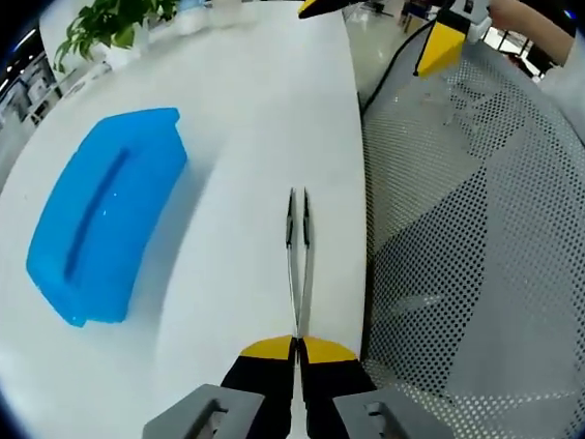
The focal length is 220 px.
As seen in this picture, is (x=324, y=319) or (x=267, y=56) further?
(x=267, y=56)

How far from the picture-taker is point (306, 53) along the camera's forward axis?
1.026 ft

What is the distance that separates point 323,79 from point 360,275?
266mm

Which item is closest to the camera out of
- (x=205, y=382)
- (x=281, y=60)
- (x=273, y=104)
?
(x=205, y=382)

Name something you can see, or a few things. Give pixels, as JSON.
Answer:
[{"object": "container", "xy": [107, 214]}, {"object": "mesh chair seat", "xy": [474, 272]}]

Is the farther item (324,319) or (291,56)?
(291,56)

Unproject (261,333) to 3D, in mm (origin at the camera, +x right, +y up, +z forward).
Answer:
(-20, -71, 123)

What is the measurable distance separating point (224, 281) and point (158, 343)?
0.228 feet

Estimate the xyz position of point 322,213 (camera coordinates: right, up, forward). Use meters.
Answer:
(0.022, 0.004, 0.163)

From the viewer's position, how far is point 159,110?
0.459 feet

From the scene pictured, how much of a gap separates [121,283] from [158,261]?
0.035 metres

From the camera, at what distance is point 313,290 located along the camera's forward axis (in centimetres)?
13.7

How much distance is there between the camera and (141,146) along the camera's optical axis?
18.1 cm

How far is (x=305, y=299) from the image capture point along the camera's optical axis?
13.4cm

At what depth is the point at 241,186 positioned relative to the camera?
0.561 ft

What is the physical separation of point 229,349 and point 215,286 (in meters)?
0.043

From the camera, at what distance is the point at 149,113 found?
0.466 ft

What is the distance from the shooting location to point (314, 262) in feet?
0.477
